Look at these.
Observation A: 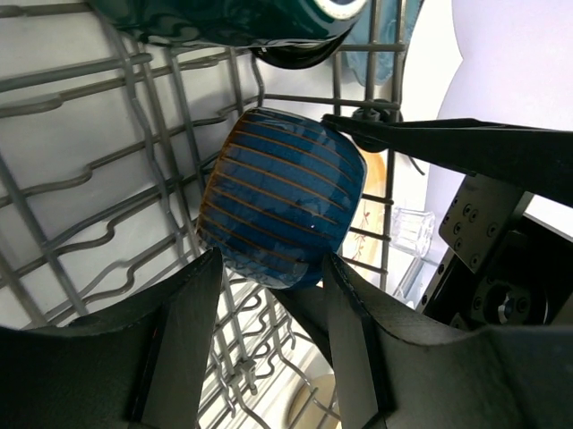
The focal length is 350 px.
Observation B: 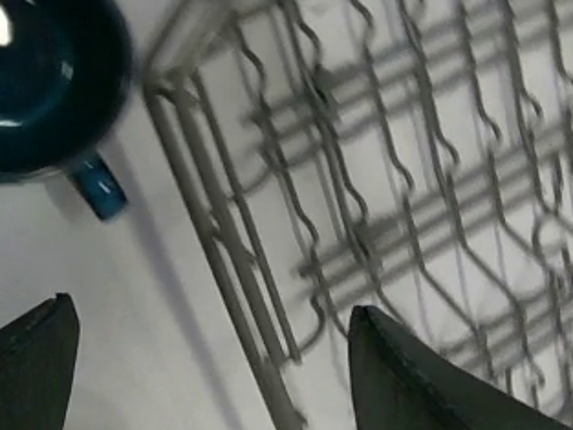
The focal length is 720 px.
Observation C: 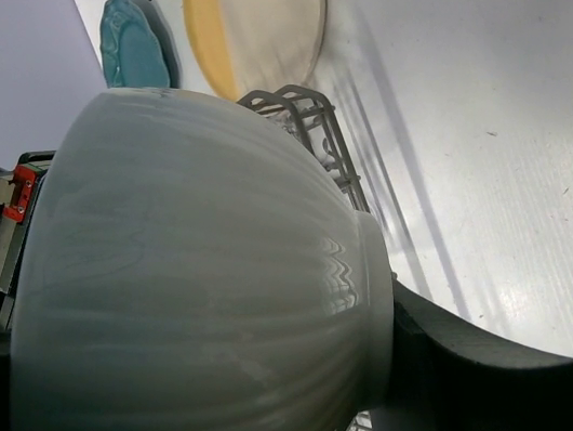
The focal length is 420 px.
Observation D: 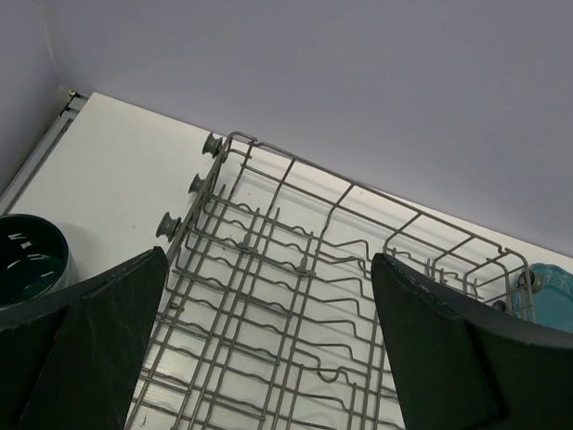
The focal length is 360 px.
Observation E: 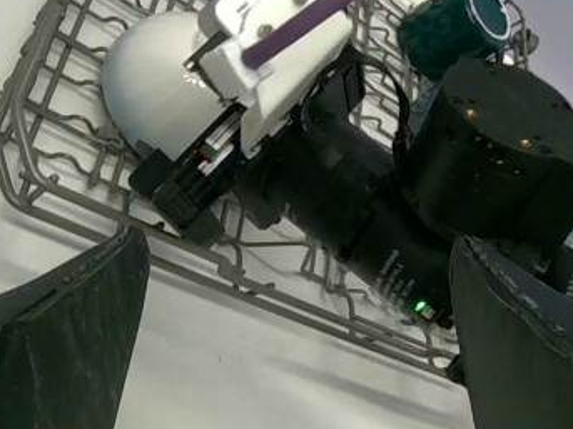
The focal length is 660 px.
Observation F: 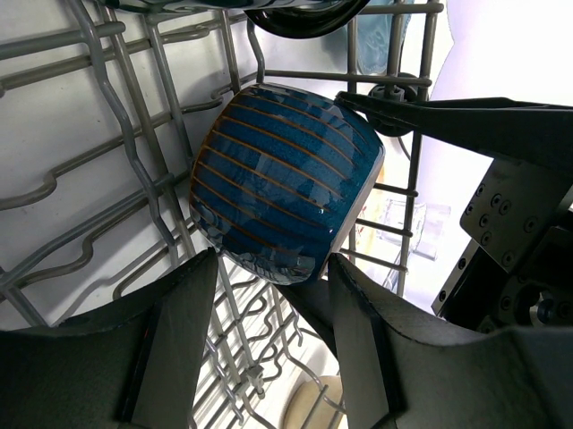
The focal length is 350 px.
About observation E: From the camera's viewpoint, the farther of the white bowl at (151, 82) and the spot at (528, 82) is the white bowl at (151, 82).
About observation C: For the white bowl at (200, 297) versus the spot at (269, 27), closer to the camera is the white bowl at (200, 297).
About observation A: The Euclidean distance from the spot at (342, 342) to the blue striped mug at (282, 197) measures 6.6 cm.
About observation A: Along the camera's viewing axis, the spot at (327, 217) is 14.8 cm out.
